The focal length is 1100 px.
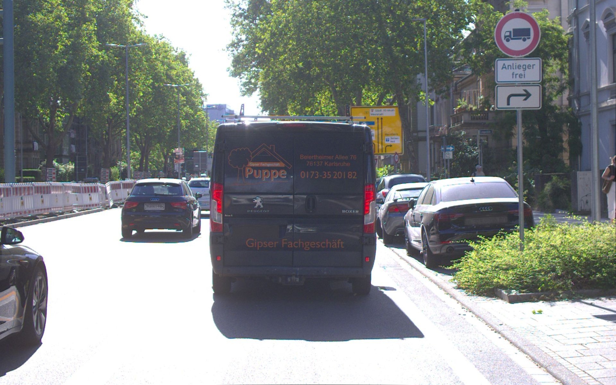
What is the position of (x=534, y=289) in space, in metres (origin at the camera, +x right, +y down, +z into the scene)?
(2.68, 1.18, 12.91)

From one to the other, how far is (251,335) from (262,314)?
4.79 ft

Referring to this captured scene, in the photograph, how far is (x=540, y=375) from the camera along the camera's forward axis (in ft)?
27.5

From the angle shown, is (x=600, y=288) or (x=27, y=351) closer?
(x=27, y=351)

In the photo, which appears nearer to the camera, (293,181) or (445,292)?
(293,181)

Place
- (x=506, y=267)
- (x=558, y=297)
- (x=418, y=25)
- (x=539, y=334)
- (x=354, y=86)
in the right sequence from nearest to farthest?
1. (x=539, y=334)
2. (x=558, y=297)
3. (x=506, y=267)
4. (x=418, y=25)
5. (x=354, y=86)

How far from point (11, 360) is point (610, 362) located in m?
4.86

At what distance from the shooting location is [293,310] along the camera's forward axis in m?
12.6

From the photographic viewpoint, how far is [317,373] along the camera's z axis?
8.52 metres

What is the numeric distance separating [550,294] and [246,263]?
3.54 m

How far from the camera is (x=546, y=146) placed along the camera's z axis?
50.9 metres

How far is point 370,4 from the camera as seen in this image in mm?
50251

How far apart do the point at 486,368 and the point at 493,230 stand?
28.4 ft

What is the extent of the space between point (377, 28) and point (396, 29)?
5.89 m

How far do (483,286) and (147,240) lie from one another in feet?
43.1

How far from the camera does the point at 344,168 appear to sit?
12.9m

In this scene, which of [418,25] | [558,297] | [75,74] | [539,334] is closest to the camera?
[539,334]

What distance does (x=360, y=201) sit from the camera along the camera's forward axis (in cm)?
1283

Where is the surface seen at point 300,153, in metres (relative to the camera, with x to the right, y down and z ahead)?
(-0.07, -0.41, 12.85)

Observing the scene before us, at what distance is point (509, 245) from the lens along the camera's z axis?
15415 millimetres

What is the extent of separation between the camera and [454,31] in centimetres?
5117

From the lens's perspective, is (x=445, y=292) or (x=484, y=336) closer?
(x=484, y=336)

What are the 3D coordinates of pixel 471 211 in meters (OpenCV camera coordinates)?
(2.58, 0.36, 17.13)
